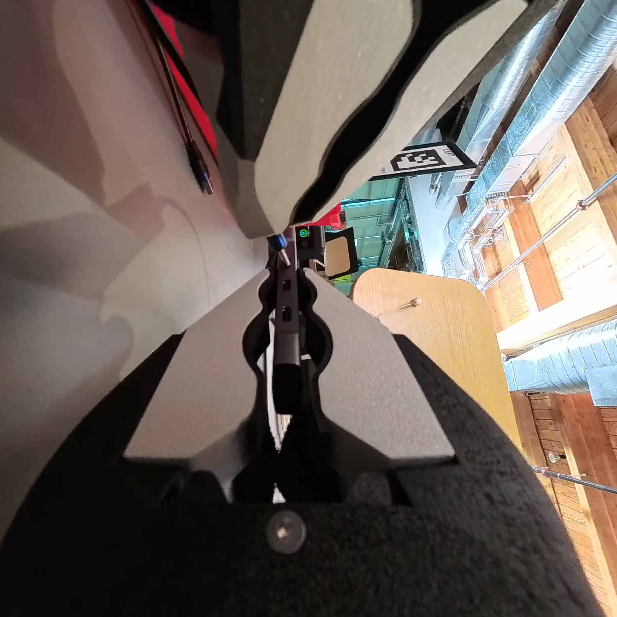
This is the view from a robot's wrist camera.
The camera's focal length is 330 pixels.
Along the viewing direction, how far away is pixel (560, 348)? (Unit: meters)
Approx. 2.830 meters.

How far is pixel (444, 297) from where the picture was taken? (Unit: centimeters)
Approx. 45.9 centimeters.

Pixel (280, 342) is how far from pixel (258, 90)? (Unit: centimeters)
Approx. 6.2 centimeters.

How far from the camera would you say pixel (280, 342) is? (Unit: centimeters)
Approx. 9.5 centimeters.

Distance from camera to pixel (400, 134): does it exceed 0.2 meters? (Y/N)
N.

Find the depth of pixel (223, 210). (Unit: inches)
Approx. 11.2 inches.

